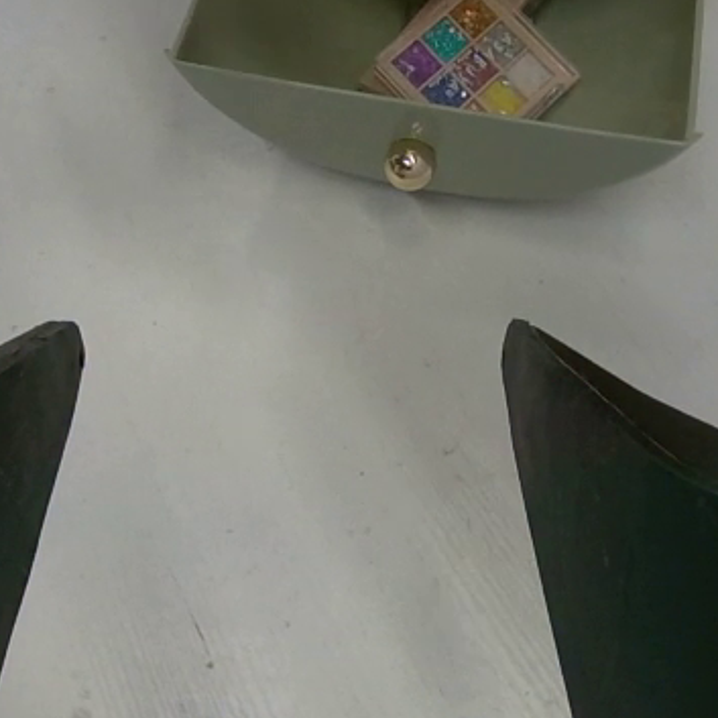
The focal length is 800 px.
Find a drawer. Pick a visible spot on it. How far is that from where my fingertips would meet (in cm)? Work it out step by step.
Where the fingertips would meet: at (290, 345), depth: about 14.9 cm
Drawer: at (297, 5), depth: about 40.0 cm
Forward = object depth - fingertip depth = 40.0 - 14.9 = 25.1 cm
Right of the fingertips: about -0.7 cm
Down from the fingertips: about -14.3 cm
Total distance = sqrt(forward^2 + right^2 + down^2) = sqrt(25.1^2 + (-0.7)^2 + (-14.3)^2) = 28.9 cm
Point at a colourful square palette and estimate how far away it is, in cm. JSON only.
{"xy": [470, 55], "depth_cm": 37.4}
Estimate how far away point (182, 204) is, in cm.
41.6
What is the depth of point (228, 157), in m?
0.425
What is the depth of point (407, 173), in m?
0.348
